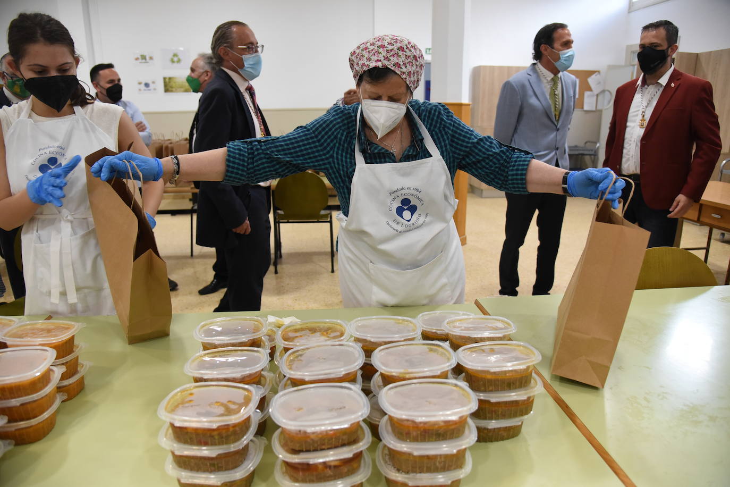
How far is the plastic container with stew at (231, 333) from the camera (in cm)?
118.3
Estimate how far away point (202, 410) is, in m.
0.83
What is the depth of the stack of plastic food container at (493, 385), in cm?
94.3
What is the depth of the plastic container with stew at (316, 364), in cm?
98.4
